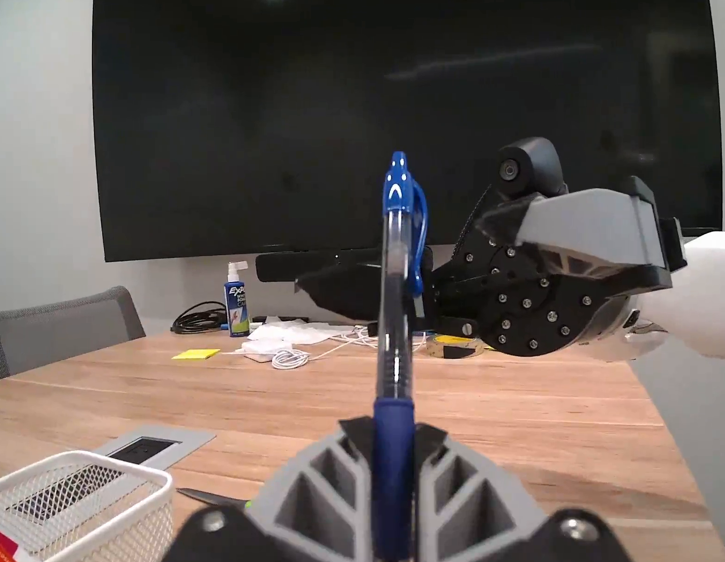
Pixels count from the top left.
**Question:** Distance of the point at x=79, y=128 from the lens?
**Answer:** about 153.2 cm

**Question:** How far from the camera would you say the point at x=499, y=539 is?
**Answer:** about 7.0 cm

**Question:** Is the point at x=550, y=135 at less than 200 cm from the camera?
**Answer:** yes

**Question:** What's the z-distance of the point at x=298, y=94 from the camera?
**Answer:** about 113.3 cm

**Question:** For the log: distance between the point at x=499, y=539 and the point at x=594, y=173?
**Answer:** about 99.9 cm

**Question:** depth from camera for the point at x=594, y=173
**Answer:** about 91.1 cm

